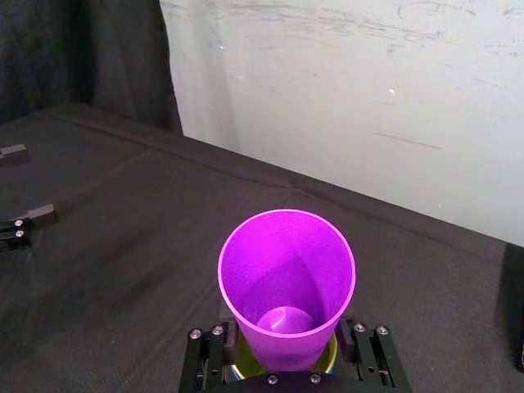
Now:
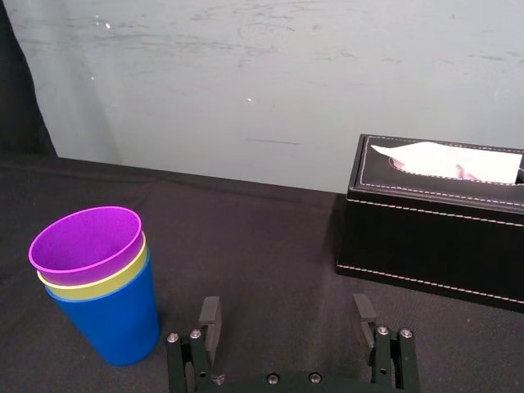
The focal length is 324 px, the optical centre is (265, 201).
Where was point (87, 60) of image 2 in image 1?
[219, 29]
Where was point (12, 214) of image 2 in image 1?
[156, 205]
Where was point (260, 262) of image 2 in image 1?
[416, 326]
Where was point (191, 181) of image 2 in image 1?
[327, 193]
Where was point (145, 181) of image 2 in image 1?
[278, 184]
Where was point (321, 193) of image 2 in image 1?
[485, 239]
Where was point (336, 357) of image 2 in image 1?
out of view
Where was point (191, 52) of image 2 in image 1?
[334, 30]
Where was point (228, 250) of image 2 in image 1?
[377, 299]
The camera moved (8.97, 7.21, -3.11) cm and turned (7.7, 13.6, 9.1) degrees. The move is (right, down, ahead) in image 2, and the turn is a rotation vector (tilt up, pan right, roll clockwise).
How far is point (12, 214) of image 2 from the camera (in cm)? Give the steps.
Same point in image 1: (156, 205)
Lens distortion: small
With the camera's turn undone = (156, 205) rotated by (-7.7, -13.6, -9.1) degrees = (65, 278)
Parallax in y = 278 - 214 = 64 px
Pixels from centre = 278 - 201 = 77 px
Depth = (focal length * move down - pixels from centre * move ahead) / parallax = (324 * 7.21 - 77 * (-3.11)) / 64 = (2336.04 - (-239.47)) / 64 = 2575.51 / 64 = 40.2 cm
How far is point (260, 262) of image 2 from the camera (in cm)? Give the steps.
Same point in image 1: (416, 326)
Lens distortion: small
With the camera's turn undone = (416, 326) rotated by (-7.7, -13.6, -9.1) degrees = (356, 346)
Parallax in x = 356 - 260 = 96 px
Pixels from centre = 356 - 265 = 91 px
Depth = (focal length * move right - pixels from centre * move ahead) / parallax = (324 * 8.97 - 91 * (-3.11)) / 96 = (2906.28 - (-283.01)) / 96 = 3189.29 / 96 = 33.2 cm
